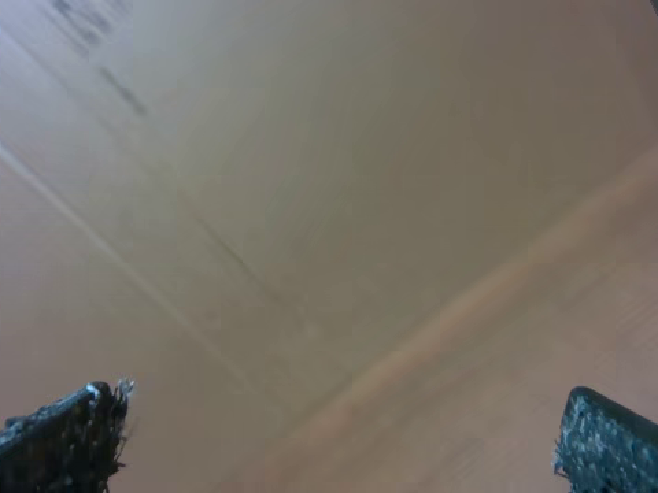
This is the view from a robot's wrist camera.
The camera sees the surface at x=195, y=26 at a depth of 0.595 metres.
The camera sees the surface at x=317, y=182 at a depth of 0.657 metres.
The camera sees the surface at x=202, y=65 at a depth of 0.609 metres.
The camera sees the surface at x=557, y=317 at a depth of 0.484 metres.
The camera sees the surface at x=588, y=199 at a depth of 0.603 metres.
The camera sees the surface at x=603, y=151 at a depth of 0.643 metres.
